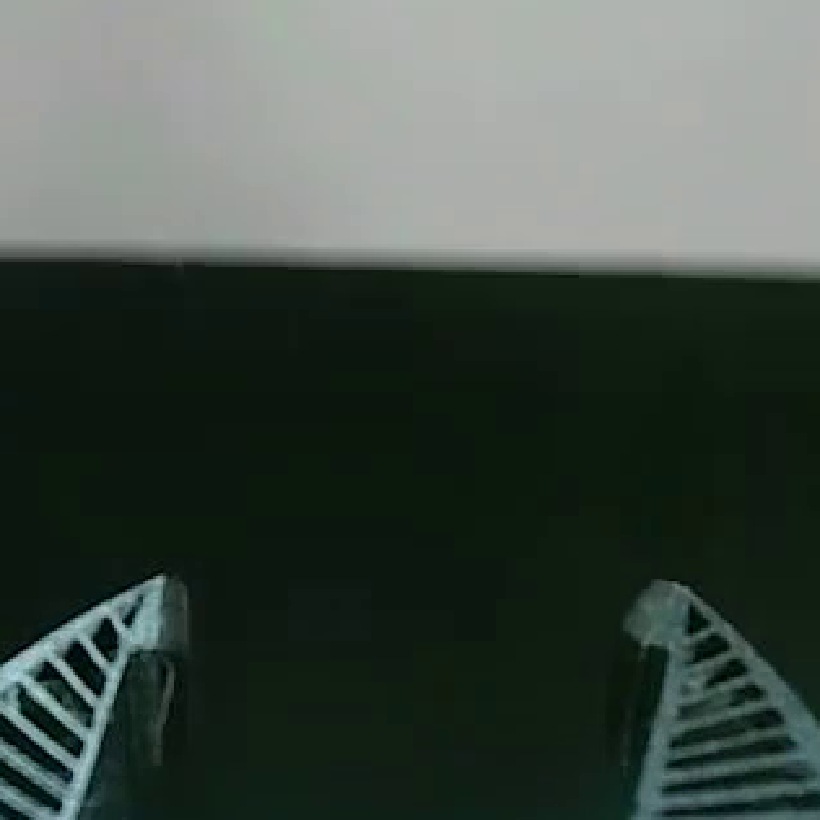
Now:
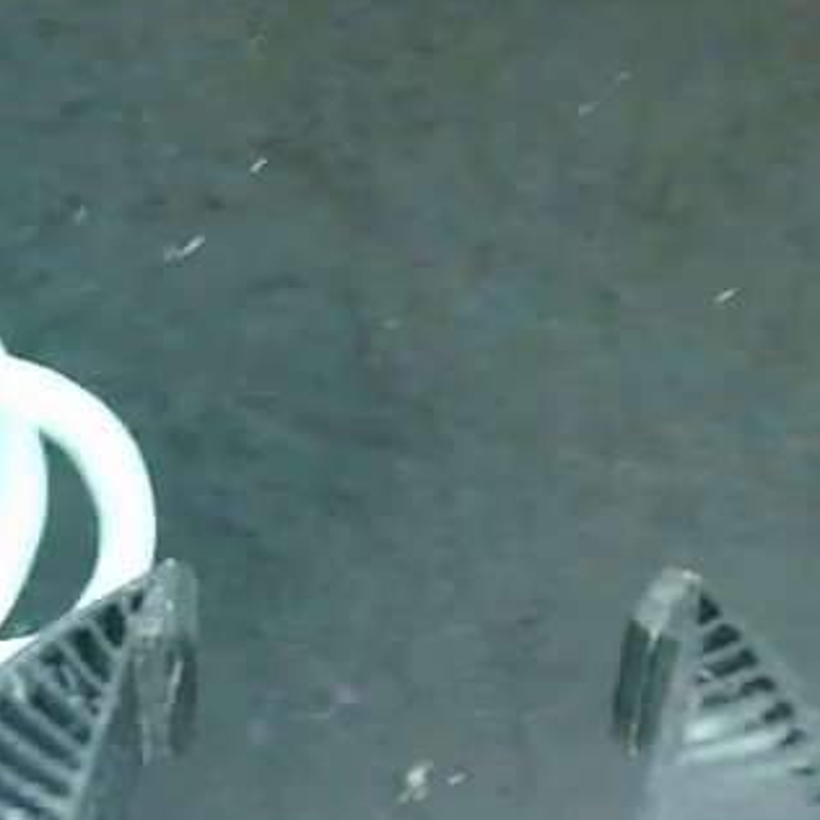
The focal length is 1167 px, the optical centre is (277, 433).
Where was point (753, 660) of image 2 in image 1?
on the gripper
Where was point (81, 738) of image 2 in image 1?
on the gripper
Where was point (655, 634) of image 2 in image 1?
on the gripper
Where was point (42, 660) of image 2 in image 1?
on the gripper
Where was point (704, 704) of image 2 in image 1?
on the gripper
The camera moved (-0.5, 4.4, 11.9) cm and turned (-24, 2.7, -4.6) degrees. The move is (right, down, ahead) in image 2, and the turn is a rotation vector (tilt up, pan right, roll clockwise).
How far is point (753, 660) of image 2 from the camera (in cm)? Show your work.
Match in image 1: it moves with the camera, so can't triangulate
Estimated depth ≈ 11.2 cm
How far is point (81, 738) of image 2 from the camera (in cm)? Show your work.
Match in image 1: it moves with the camera, so can't triangulate
Estimated depth ≈ 10.7 cm
